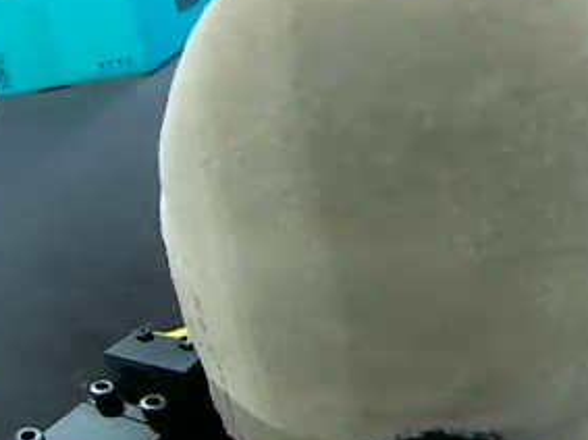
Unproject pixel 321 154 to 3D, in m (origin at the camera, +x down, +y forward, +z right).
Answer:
(-0.007, 0.045, 0.003)

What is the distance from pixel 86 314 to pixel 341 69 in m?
0.173

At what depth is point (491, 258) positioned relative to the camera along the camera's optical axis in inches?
1.70

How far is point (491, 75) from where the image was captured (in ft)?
0.126

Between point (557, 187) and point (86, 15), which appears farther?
point (86, 15)

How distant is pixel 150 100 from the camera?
1.176 feet

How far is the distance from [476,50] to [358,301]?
30 mm

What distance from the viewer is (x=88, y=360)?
0.154 metres

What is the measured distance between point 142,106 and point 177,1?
0.171 m

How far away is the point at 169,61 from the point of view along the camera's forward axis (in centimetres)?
44.5

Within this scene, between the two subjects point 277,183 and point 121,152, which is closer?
point 277,183

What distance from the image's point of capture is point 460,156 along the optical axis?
4.1cm

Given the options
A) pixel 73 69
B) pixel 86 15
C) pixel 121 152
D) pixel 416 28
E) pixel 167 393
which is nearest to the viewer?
pixel 416 28

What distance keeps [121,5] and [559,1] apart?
0.438m

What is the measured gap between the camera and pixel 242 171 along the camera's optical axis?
0.163 ft

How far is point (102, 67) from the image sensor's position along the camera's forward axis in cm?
42.7

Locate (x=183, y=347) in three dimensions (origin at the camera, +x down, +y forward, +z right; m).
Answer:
(0.026, 0.085, -0.023)

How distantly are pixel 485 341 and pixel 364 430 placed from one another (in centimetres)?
2.1

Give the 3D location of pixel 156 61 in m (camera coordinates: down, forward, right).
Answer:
(-0.154, 0.424, -0.151)

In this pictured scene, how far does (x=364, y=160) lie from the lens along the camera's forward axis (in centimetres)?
4.4

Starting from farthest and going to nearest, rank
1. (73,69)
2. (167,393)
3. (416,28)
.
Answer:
(73,69)
(167,393)
(416,28)

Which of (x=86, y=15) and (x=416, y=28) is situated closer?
(x=416, y=28)

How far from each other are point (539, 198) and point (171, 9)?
18.90 inches
